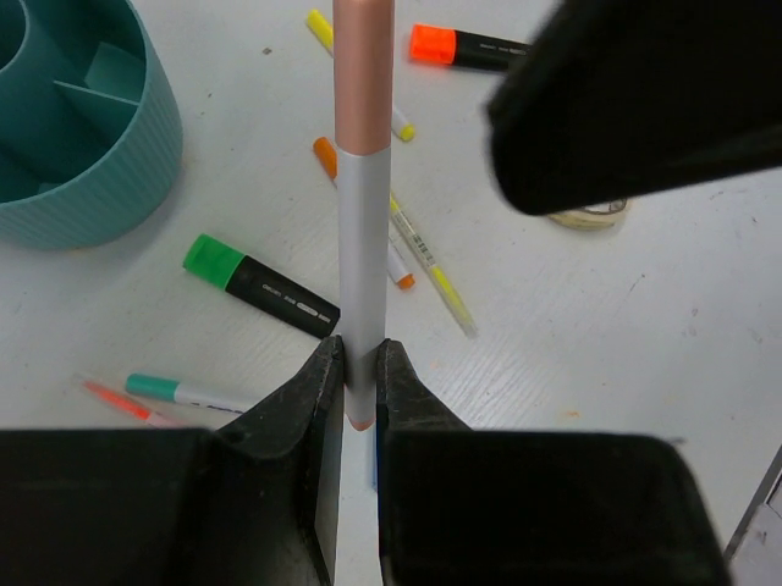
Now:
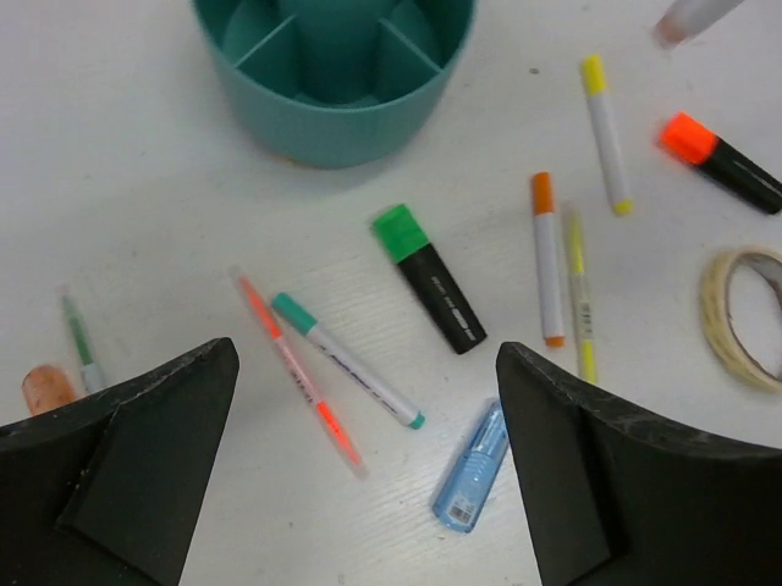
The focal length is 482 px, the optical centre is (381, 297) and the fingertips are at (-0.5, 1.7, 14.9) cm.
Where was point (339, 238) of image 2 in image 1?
[161, 296]
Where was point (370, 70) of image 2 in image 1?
[88, 126]
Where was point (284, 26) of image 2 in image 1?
out of view
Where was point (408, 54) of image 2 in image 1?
[99, 99]
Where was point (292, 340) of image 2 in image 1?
[164, 411]
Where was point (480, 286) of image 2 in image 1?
[314, 270]
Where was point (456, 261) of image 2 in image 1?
[281, 259]
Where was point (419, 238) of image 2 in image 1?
[234, 256]
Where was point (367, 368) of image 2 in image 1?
[248, 398]
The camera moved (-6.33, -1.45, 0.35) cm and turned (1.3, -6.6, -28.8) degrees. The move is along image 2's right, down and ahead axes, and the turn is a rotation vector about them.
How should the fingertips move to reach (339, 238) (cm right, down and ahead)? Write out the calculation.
Same point in image 1: (161, 296)
Lens distortion: small
Corrected for the turn = (161, 296) rotated by (-1.3, 6.6, 28.8) degrees = (247, 218)
Shift in x = 247 - 339 = -92 px
Pixels from centre = 247 - 381 = -134 px
Depth = (focal length * move right - pixels from centre * move ahead) / shift = (482 * (-6.33) - (-134) * 0.35) / (-92) = (-3051.06 - (-46.9)) / (-92) = -3004.16 / (-92) = 32.7 cm
Right of the camera = (x - centre x) * depth / focal length = (339 - 381) * 32.7 / 482 = -2.8 cm
Down from the camera = (y - centre y) * depth / focal length = (238 - 297) * 32.7 / 482 = -4.0 cm
Offset = (right, down, depth) - fingertips = (-2.8, -4.0, 32.7) - (-0.5, 1.7, 14.9) = (-2.3, -5.7, 17.8) cm
Would the fingertips close on that exact spot? no
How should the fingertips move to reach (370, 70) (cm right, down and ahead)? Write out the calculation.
Same point in image 1: (88, 126)
Lens distortion: small
Corrected for the turn = (88, 126) rotated by (-1.3, 6.6, 28.8) degrees = (266, 46)
Shift in x = 266 - 370 = -104 px
Pixels from centre = 266 - 381 = -115 px
Depth = (focal length * move right - pixels from centre * move ahead) / shift = (482 * (-6.33) - (-115) * 0.35) / (-104) = (-3051.06 - (-40.25)) / (-104) = -3010.81 / (-104) = 29.0 cm
Right of the camera: about -0.7 cm
Down from the camera: about -13.8 cm
Offset = (right, down, depth) - fingertips = (-0.7, -13.8, 29.0) - (-0.5, 1.7, 14.9) = (-0.2, -15.5, 14.1) cm
Would the fingertips close on that exact spot? no
